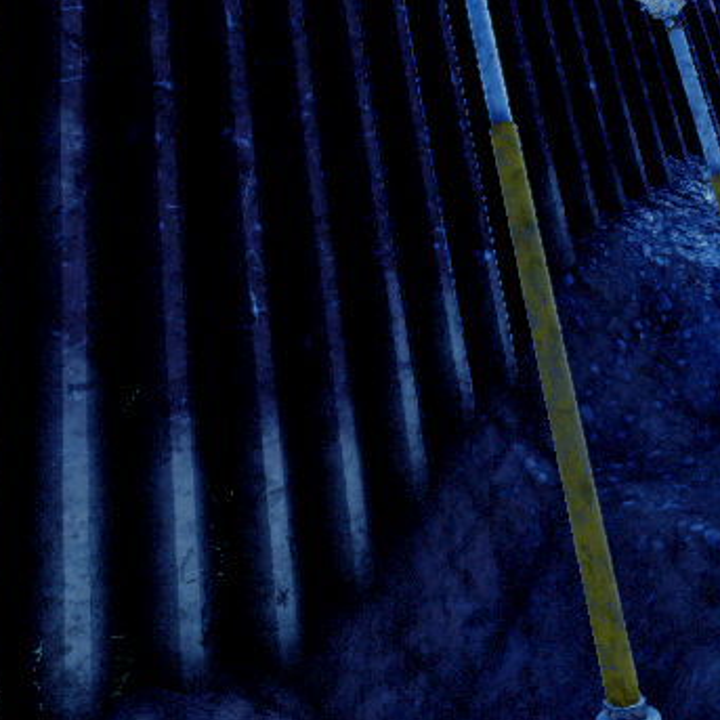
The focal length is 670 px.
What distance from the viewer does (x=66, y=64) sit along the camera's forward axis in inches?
147

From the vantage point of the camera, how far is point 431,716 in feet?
11.4

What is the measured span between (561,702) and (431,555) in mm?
1113

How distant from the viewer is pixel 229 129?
167 inches

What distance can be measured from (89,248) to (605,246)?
14.0 feet

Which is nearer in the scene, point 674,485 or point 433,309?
point 674,485

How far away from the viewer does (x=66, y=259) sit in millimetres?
3584

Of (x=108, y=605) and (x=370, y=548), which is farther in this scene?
(x=370, y=548)

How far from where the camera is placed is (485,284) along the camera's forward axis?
5.16 m

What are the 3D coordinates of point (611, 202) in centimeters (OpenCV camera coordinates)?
(254, -158, 635)

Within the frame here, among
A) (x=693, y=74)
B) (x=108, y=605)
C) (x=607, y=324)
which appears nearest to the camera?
(x=693, y=74)

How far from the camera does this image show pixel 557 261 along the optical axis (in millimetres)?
5733

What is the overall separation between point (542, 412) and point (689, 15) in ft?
23.0

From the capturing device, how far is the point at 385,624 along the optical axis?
395cm

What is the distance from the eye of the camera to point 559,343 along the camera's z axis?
7.01ft

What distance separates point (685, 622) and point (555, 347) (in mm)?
1625

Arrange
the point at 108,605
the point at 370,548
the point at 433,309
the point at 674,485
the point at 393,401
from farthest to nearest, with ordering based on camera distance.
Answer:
the point at 433,309 → the point at 393,401 → the point at 370,548 → the point at 674,485 → the point at 108,605

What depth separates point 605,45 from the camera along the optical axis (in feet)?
22.5

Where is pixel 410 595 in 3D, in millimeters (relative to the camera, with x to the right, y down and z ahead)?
(311, 1275, 4017)

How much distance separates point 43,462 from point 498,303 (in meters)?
3.21

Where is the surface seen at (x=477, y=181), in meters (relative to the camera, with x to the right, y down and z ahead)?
(0.98, -1.48, 5.30)

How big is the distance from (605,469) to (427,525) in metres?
1.19
